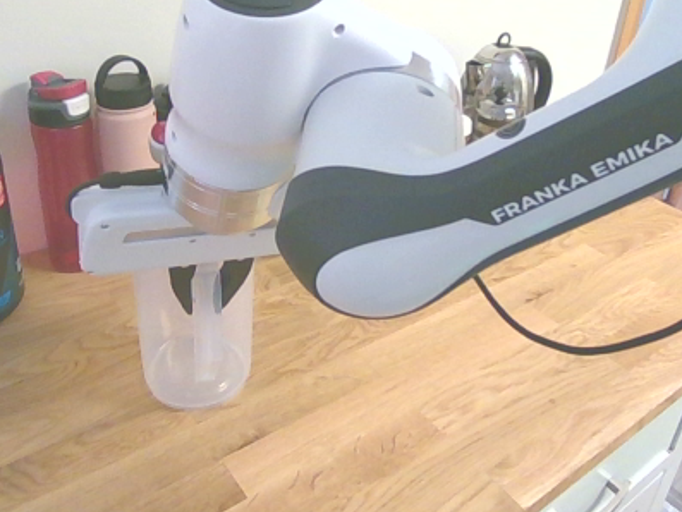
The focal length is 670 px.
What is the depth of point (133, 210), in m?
0.445
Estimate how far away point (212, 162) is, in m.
0.400
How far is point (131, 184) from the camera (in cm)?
44.1
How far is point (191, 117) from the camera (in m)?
0.378
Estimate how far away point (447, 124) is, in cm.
36.5
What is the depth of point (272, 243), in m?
0.518
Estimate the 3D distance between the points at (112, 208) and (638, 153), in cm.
31.9
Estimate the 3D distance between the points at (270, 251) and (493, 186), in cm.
26.7
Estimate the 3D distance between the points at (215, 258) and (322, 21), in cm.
23.8
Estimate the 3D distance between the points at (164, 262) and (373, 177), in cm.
24.1
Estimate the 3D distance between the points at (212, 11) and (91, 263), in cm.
23.0
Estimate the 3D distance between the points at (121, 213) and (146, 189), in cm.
2.3
